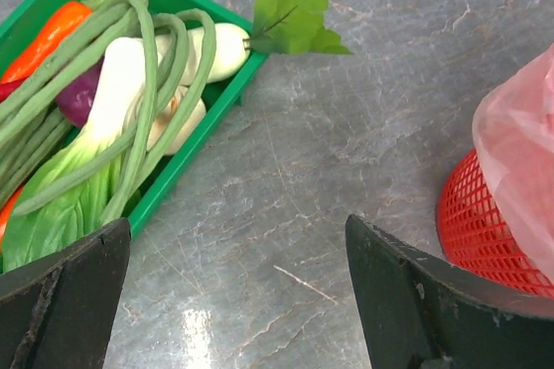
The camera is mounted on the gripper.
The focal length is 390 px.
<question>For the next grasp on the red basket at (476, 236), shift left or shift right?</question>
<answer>right</answer>
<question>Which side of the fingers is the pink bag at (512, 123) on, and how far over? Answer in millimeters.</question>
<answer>146 right</answer>
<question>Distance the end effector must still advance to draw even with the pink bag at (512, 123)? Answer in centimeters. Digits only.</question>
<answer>7.1</answer>
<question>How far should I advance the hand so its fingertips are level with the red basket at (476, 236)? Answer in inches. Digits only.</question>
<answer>3.1</answer>
